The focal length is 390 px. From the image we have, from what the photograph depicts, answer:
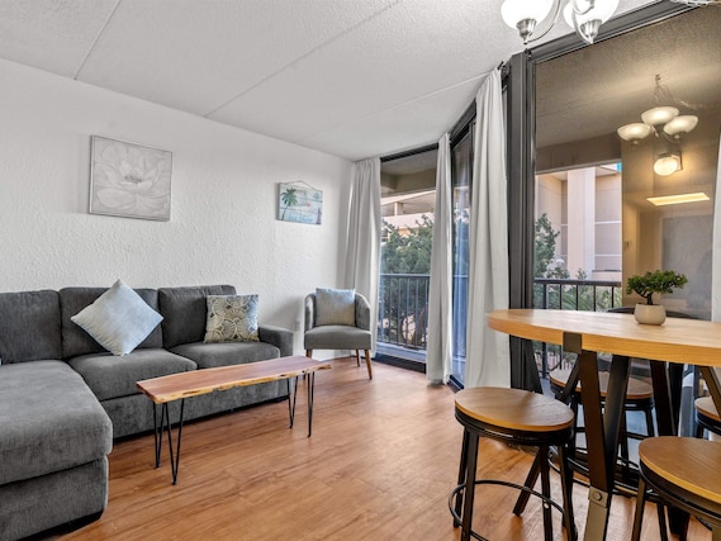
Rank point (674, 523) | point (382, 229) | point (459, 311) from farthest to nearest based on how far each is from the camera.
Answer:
point (382, 229), point (459, 311), point (674, 523)

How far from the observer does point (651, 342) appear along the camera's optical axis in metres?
0.95

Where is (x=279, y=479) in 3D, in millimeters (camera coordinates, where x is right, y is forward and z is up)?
(-401, 1933, -1035)

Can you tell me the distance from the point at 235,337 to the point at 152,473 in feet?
4.22

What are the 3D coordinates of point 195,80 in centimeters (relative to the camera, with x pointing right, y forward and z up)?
(-119, 282, 138)

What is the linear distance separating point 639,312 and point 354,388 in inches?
98.7

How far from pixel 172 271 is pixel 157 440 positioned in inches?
64.8

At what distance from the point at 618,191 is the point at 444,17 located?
1.29 meters

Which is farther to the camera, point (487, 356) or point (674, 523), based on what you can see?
point (487, 356)

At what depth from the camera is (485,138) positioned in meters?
2.70

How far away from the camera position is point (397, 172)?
4.66m

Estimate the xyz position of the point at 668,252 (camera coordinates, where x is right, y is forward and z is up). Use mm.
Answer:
(1475, 1899, 85)

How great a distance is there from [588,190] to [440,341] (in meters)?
1.94

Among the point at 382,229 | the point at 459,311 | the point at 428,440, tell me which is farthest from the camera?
the point at 382,229

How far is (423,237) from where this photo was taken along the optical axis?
4.34m

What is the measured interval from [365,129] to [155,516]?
3.30 metres

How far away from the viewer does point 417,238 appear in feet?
14.6

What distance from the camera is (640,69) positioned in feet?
6.62

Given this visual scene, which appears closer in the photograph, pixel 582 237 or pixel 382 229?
pixel 582 237

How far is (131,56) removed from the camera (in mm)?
2500

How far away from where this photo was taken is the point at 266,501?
1.75 meters

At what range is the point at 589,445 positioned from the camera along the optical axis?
3.82 ft

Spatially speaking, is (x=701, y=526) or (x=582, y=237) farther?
(x=582, y=237)
